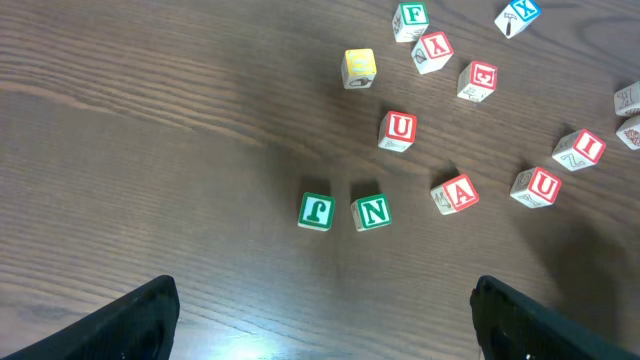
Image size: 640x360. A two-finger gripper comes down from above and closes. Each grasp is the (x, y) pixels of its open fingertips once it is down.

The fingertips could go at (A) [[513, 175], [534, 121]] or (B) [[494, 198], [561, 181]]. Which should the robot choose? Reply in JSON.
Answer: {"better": "B", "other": "finger_hits_object"}

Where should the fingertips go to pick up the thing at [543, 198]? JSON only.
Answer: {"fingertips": [[516, 219], [538, 160]]}

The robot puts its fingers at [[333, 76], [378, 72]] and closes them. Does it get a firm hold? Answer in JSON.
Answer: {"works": true}

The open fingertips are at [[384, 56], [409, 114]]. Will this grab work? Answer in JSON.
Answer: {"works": false, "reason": "misses"}

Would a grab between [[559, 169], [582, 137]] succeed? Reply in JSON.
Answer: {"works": true}

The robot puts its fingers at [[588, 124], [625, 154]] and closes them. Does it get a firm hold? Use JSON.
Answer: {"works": false, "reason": "misses"}

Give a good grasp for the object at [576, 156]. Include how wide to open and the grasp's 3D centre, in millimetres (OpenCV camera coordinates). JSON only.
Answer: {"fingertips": [[552, 138], [590, 167]], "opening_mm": 53, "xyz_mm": [284, -32, 367]}

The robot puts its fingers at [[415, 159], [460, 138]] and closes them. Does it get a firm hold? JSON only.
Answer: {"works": false, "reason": "misses"}

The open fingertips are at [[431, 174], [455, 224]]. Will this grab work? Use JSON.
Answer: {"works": true}

